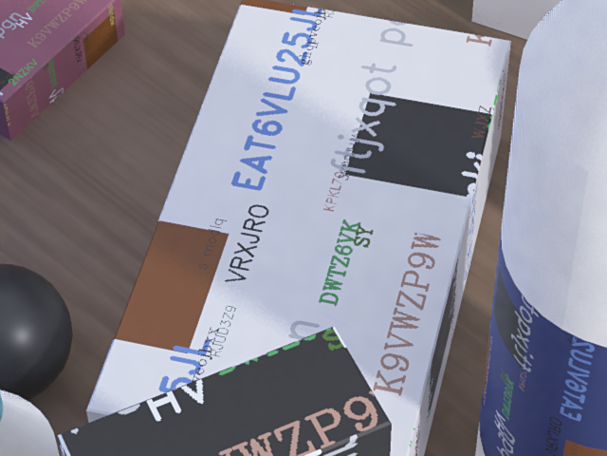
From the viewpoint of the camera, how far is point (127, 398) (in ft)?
2.233

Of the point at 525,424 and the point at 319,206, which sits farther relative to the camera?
the point at 319,206

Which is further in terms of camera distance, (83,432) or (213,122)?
(213,122)

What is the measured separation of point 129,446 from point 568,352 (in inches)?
6.04

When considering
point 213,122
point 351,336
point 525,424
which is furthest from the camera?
point 213,122

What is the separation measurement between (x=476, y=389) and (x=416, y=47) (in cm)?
14.8

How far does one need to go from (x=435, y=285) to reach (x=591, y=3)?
0.210 meters

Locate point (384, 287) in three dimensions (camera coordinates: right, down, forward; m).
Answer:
(0.031, 0.023, 0.711)

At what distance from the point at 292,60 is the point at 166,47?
0.113 meters

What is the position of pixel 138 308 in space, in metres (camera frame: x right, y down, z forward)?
(-0.063, 0.031, 0.706)

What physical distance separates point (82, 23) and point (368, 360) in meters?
0.251

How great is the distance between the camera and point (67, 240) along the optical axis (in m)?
0.809

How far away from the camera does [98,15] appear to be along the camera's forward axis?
85.7 cm

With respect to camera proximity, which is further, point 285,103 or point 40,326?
point 285,103

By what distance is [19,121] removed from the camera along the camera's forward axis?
84.2 centimetres

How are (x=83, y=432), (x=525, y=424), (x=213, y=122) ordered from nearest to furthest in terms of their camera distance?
1. (x=83, y=432)
2. (x=525, y=424)
3. (x=213, y=122)

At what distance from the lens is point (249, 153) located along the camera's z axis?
75.4 centimetres

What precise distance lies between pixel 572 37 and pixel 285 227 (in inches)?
8.91

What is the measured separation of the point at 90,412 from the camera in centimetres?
67.9

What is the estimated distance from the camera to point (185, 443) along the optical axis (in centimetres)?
52.3

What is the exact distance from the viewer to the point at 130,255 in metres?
0.803

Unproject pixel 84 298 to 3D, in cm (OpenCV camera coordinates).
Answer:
(-9.3, 3.0, 78.9)

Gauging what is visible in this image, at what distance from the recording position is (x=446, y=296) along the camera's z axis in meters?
0.708
